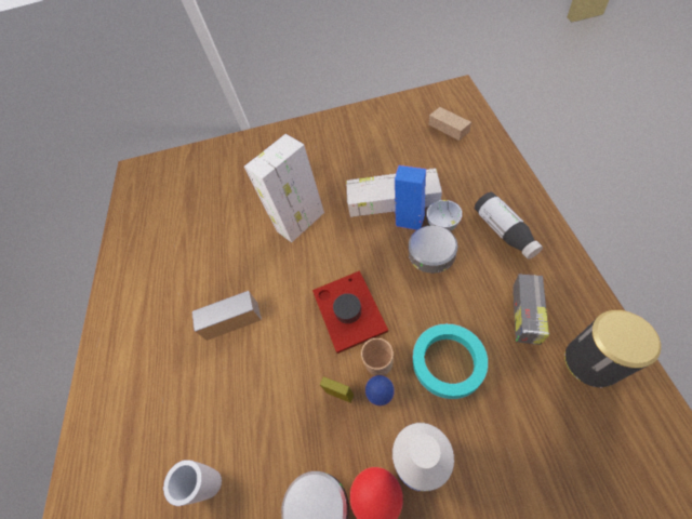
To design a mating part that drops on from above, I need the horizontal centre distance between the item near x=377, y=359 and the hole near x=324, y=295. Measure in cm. 15.1 cm.
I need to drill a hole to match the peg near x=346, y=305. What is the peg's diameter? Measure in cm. 4.7 cm.
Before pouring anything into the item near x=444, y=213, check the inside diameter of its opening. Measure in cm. 6.1 cm.
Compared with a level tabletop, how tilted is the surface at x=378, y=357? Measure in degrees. 0 degrees.
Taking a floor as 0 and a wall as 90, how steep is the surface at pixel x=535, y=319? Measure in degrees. 0 degrees.
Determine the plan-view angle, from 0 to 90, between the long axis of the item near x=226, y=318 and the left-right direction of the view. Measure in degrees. 19 degrees.
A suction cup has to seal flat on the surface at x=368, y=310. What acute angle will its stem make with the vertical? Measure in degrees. 1 degree.
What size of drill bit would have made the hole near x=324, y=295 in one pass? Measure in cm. 2.2 cm.
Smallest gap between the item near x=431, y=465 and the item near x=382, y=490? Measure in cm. 0.5 cm.
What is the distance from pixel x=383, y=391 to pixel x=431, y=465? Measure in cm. 17.6 cm.
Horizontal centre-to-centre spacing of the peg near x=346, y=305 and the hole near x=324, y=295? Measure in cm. 5.4 cm.
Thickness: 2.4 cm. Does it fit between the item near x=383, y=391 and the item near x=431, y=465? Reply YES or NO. YES.
